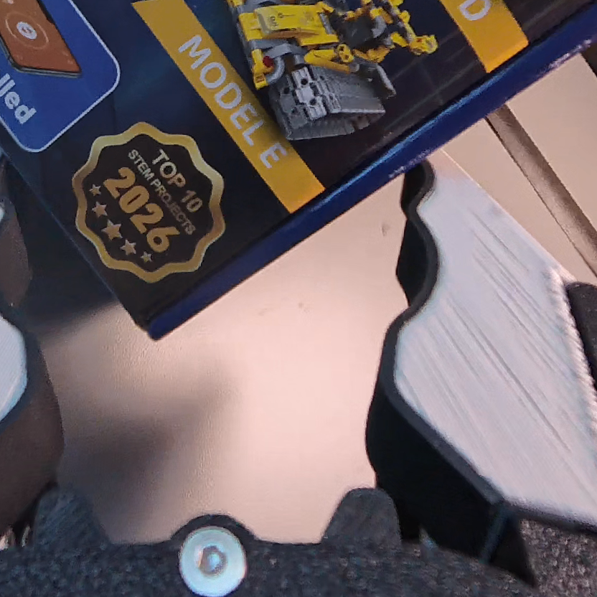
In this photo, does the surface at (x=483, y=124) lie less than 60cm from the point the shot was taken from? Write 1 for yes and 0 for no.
1
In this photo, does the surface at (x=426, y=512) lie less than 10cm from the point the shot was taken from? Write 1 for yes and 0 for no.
1
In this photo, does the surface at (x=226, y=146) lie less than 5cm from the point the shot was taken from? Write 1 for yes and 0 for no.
0
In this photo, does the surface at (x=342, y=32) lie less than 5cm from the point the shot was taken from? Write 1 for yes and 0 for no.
0
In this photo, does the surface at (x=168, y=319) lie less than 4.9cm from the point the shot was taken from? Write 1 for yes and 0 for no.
0
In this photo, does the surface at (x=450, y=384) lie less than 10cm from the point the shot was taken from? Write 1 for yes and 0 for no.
1
